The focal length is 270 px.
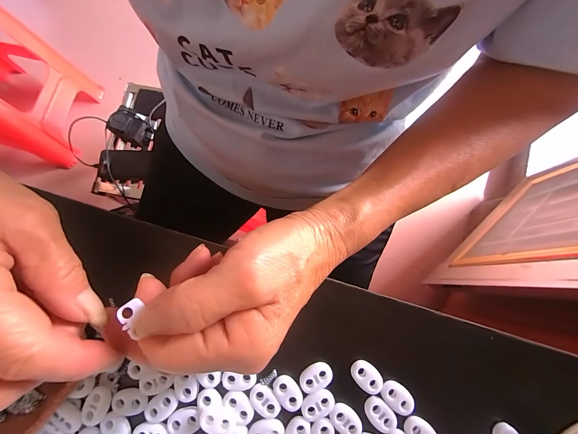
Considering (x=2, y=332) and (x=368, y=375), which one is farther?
(x=368, y=375)

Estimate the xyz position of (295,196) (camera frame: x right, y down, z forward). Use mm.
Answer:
(7, -25, 324)

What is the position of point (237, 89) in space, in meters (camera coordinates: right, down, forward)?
(-0.046, -0.111, 0.235)

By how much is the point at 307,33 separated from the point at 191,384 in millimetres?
232

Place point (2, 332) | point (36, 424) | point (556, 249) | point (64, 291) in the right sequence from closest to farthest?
point (2, 332) < point (64, 291) < point (36, 424) < point (556, 249)

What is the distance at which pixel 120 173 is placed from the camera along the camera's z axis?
0.66 m

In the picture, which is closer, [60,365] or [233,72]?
[60,365]

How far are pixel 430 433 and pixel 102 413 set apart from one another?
8.32 inches

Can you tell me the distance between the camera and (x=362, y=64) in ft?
0.58

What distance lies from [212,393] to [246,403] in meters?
0.02

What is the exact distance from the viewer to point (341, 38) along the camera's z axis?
16.0cm

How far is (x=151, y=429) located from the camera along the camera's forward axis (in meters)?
0.17

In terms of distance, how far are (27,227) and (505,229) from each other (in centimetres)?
97.0

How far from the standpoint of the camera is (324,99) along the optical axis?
0.23 m

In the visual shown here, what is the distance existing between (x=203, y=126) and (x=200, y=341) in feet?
0.74

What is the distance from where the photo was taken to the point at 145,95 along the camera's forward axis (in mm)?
684

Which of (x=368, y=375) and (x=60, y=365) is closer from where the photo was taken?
(x=60, y=365)

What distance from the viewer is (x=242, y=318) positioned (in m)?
0.12

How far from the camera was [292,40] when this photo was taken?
0.17 m

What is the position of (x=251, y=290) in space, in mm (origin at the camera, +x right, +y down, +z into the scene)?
(-16, 31, 112)

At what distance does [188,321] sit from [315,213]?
3.42 inches

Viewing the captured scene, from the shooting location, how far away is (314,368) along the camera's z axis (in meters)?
0.18

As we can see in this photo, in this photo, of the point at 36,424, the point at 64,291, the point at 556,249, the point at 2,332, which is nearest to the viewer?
the point at 2,332
